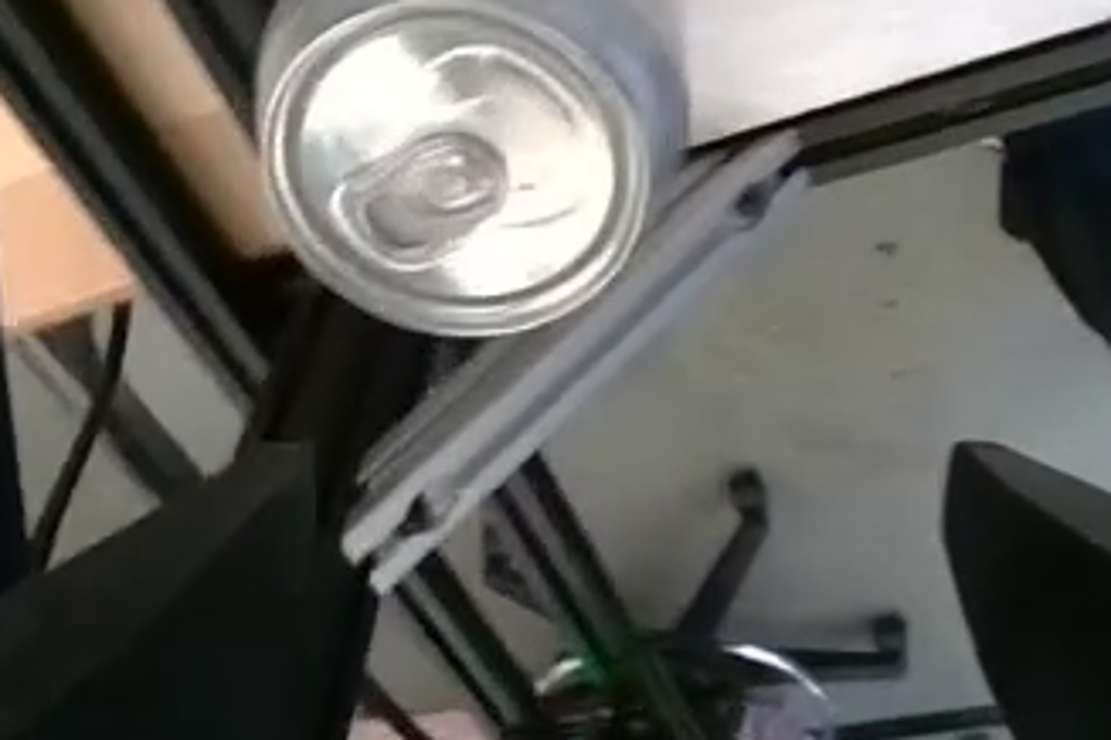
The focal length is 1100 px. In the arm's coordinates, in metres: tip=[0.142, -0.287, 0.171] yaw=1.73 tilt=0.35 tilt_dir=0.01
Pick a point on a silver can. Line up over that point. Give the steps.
Silver can: at (473, 93)
Where the gripper would land: (611, 144)
Offset right in the image ≈ -0.020 m
Offset up in the image ≈ 0.006 m
Image right, in the arm's axes = (cos(yaw), sin(yaw)) = (cos(1.73), sin(1.73)) = (-0.159, 0.987)
Image up, in the arm's axes = (-sin(yaw), cos(yaw)) = (-0.987, -0.159)
Move = offset right * image right + offset up * image up = -0.020 * (-0.159, 0.987) + 0.006 * (-0.987, -0.159) = (-0.003, -0.021) m
Goal = tip + move = (0.142, -0.287) + (-0.003, -0.021) = (0.139, -0.308) m
Length of the move = sqrt((-0.003)^2 + (-0.021)^2) = 0.021 m
Already lined up (within 0.02 m)? 0.021 >= 0.02, so no
